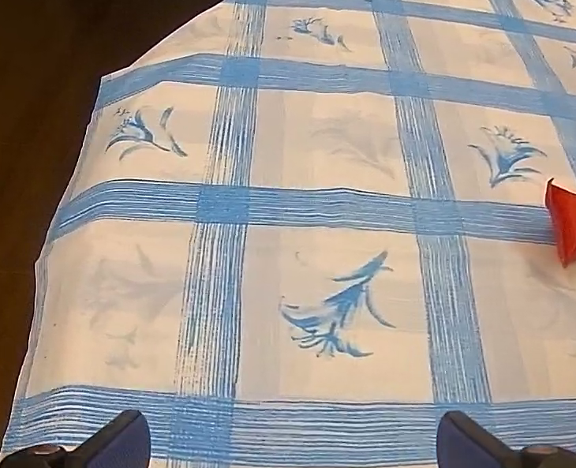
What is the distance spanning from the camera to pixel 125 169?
32.2 centimetres

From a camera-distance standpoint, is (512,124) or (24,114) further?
(24,114)

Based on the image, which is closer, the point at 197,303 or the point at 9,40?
the point at 197,303

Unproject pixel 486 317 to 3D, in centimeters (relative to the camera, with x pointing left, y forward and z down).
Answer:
(-9.6, 27.1, 3.9)

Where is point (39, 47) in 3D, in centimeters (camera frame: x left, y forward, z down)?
(80.0, 172.4, -61.3)

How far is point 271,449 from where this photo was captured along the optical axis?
22.6 cm

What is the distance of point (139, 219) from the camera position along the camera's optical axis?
0.30 metres

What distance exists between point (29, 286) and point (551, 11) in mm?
1079

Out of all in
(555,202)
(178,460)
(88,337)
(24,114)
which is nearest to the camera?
(178,460)

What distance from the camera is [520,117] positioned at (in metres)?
0.37

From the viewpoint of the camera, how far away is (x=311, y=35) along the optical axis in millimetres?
419

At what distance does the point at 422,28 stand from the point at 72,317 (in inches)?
13.41

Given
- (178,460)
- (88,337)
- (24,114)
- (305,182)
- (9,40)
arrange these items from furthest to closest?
(9,40)
(24,114)
(305,182)
(88,337)
(178,460)

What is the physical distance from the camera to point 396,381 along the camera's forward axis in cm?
24.8

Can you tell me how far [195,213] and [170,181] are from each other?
0.095 ft

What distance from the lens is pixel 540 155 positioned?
0.35m

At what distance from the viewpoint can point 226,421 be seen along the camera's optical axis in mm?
233

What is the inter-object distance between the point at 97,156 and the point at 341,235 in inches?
6.05

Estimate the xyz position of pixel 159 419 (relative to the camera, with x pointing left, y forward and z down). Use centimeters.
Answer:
(5.4, 23.2, 7.6)

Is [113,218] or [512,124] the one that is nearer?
[113,218]

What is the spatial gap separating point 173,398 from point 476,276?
15.9cm

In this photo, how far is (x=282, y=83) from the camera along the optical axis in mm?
379

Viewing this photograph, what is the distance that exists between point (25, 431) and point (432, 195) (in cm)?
24.2
